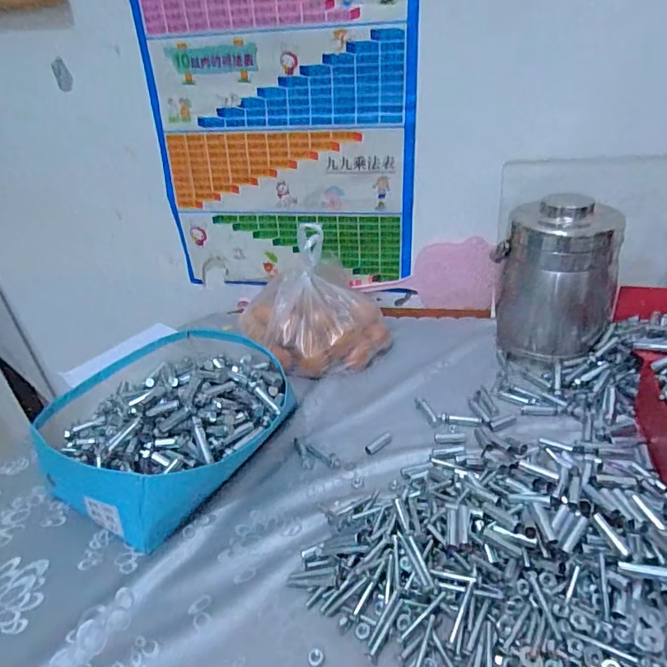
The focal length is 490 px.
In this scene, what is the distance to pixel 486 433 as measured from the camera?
62.0cm

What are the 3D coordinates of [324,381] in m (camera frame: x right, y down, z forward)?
(-0.013, 0.073, 0.738)

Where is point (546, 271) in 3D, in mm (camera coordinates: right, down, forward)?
(300, -88, 686)

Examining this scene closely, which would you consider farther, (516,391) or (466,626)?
(516,391)

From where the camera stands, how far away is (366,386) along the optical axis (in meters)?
0.723

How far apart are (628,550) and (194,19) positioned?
0.917 metres

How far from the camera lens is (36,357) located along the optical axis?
1.250 meters

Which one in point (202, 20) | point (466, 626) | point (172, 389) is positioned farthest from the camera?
point (202, 20)

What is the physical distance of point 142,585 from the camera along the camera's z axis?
18.88 inches

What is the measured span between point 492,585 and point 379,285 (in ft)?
1.981

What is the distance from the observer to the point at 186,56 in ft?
2.638

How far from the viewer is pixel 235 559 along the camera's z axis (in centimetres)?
49.6

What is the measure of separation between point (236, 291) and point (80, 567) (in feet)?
2.007

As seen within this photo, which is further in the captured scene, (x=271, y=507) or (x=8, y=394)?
(x=8, y=394)

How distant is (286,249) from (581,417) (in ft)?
1.923

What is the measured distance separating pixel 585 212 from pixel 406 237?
0.312 meters

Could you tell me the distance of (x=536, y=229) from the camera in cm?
67.3

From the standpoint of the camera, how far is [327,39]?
753mm

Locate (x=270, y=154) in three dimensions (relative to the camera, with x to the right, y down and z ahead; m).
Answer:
(-0.111, -0.314, 0.853)

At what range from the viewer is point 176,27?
31.33 inches

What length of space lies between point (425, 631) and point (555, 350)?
0.459 metres

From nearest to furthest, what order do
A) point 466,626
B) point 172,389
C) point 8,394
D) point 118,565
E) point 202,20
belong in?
1. point 466,626
2. point 118,565
3. point 172,389
4. point 202,20
5. point 8,394

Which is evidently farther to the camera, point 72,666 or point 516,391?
point 516,391
